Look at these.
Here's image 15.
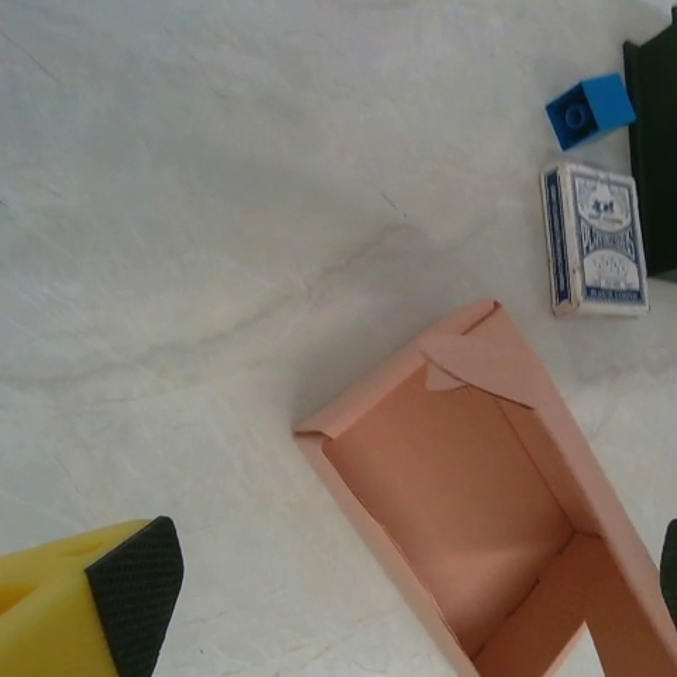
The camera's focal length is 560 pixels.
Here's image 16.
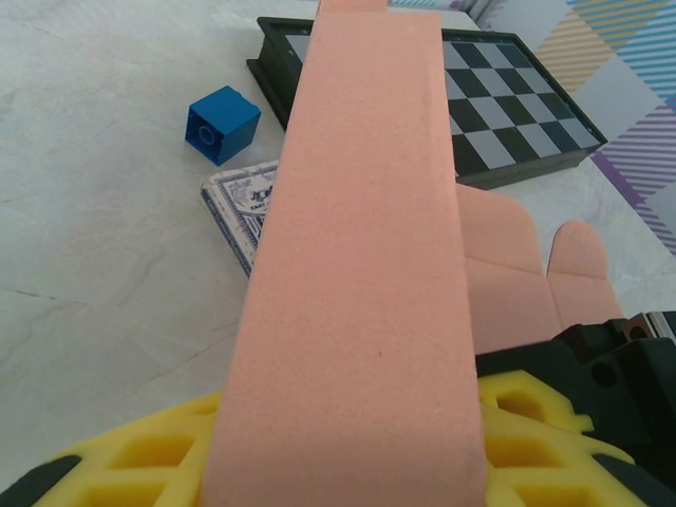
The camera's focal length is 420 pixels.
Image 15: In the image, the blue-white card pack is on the right.
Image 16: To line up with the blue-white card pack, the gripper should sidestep left.
